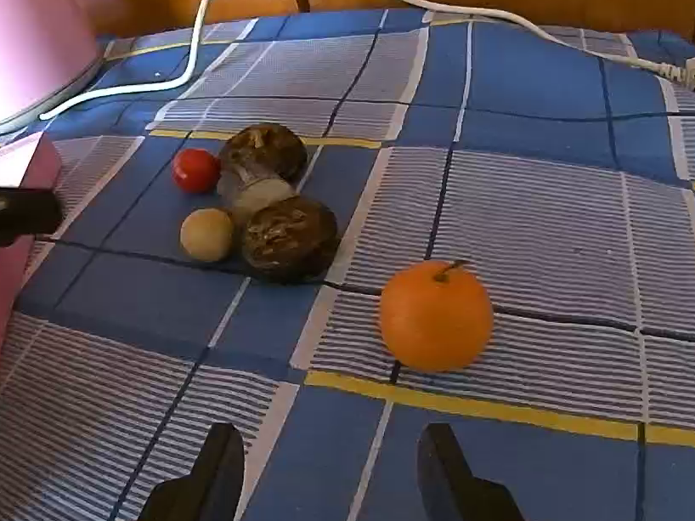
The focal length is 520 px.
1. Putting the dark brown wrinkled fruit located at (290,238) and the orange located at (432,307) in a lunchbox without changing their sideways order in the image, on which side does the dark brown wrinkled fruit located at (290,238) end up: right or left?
left
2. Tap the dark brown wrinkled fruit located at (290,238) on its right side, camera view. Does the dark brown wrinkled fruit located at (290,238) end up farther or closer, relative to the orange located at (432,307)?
farther
